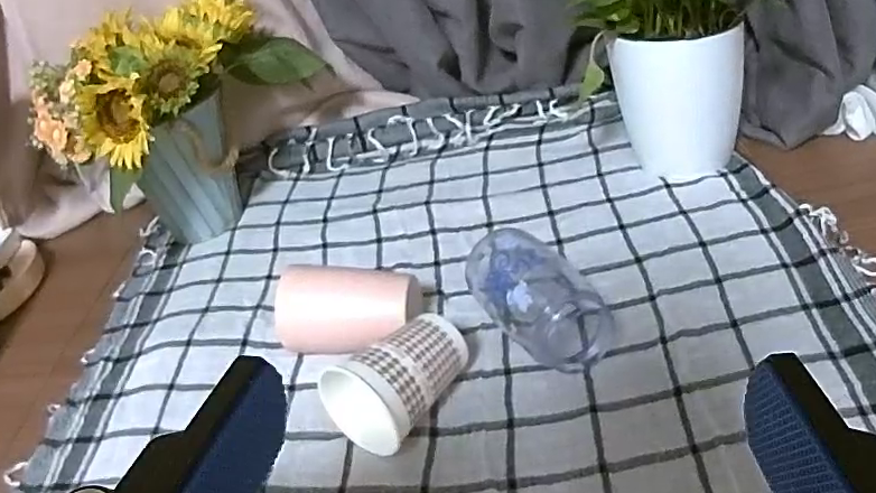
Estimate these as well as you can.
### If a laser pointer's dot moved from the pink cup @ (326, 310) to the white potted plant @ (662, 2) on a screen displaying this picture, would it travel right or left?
right

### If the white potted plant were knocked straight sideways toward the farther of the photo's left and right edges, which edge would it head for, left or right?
left

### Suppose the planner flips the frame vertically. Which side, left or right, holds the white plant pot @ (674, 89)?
right

